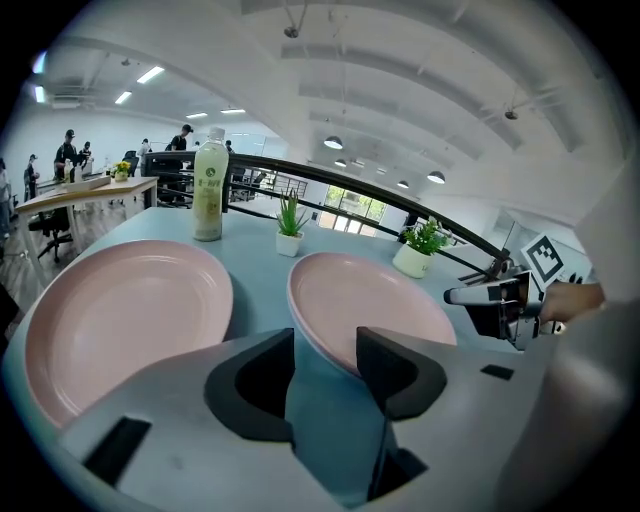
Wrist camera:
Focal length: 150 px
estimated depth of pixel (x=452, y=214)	4.15 m
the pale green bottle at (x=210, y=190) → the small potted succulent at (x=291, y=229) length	0.17 m
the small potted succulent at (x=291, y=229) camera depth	0.29 m
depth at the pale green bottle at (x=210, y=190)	0.23 m
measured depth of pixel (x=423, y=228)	0.40 m
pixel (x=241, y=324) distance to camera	0.14 m
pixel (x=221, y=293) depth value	0.14 m
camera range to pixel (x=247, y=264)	0.24 m
